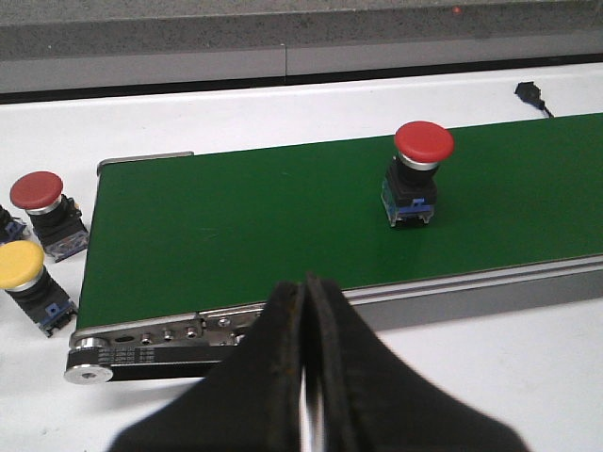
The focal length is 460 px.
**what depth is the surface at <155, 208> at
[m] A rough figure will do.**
0.36 m

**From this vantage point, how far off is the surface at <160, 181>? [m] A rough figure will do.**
0.38 m

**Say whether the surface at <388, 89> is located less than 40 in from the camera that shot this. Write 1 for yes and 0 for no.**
1

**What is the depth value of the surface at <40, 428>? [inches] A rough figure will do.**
13 in

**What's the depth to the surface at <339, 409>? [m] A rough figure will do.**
0.07 m

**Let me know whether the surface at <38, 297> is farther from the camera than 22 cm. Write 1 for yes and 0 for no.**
1

